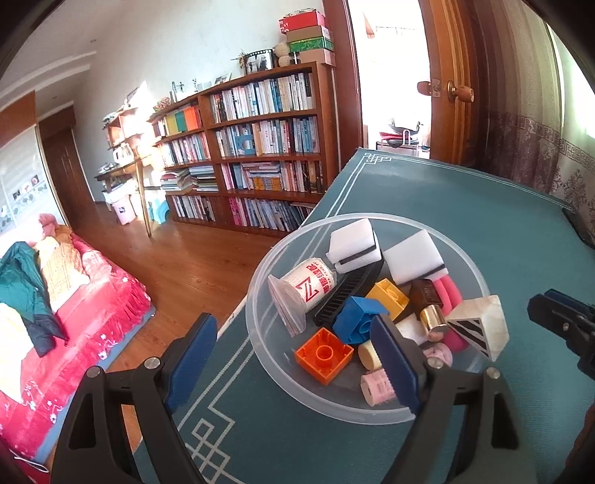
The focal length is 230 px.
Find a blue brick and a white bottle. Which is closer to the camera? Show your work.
Blue brick: pixel (359, 316), depth ≈ 14.5 cm
White bottle: pixel (305, 286), depth ≈ 18.4 cm
Depths: 14.5 < 18.4
Closer: blue brick
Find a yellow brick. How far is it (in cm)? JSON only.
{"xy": [388, 296], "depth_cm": 16.4}
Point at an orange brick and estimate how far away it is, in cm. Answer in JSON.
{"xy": [324, 354], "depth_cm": 15.4}
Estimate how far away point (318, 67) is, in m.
0.79
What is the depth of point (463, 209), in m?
0.31
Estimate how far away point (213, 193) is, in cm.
159.1
